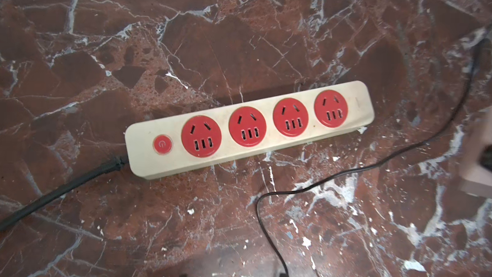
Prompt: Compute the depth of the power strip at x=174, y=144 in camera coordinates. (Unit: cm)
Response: 18.8

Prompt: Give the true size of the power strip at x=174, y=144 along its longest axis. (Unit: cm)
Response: 24.9

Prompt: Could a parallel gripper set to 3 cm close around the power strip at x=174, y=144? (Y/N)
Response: N

